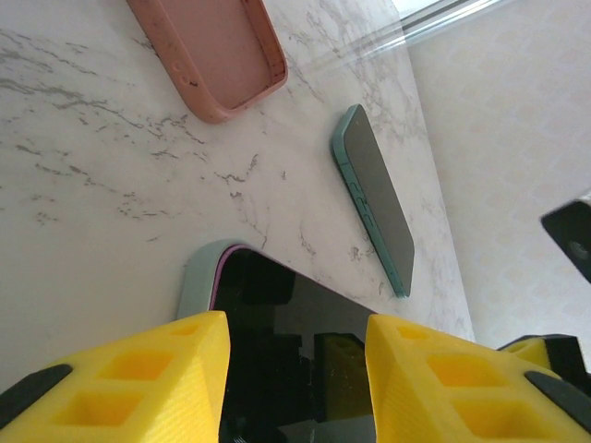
Question: What move, in millimetres along the camera axes (x forward, y left, z up), would bring the gripper's fingertips exactly to the teal phone?
Answer: 146, -40, 76

